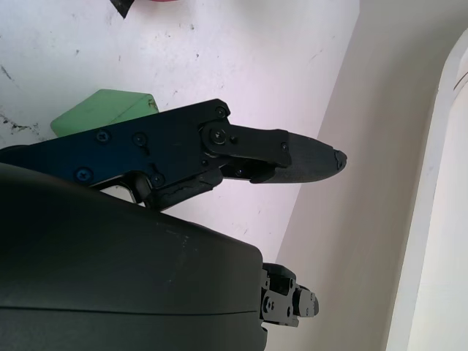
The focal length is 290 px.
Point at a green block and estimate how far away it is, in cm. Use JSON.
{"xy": [107, 107], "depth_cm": 18.5}
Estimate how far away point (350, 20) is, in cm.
80.3
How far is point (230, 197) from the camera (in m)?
0.426
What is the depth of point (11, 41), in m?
0.158
